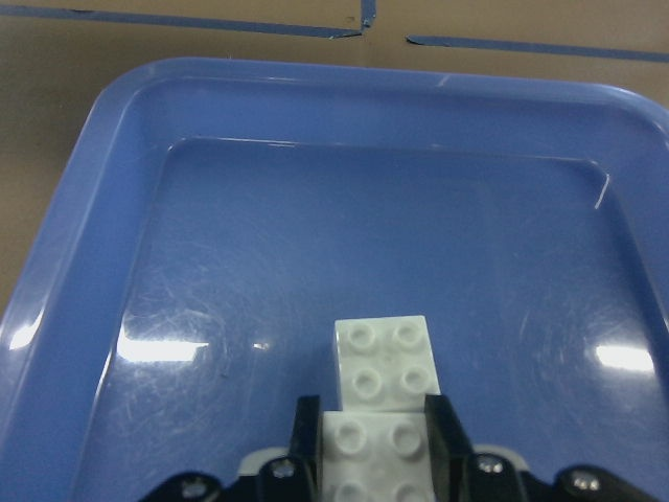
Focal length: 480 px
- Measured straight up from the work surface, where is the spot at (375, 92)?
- It's 30 mm up.
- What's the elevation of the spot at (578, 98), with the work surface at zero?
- It's 32 mm up.
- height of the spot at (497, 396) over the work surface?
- Its height is 0 mm.
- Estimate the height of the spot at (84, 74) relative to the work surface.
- It's 0 mm up.
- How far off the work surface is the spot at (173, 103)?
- Its height is 22 mm.
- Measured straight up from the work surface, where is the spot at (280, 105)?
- Its height is 21 mm.
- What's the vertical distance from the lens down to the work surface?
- The camera is at 174 mm.
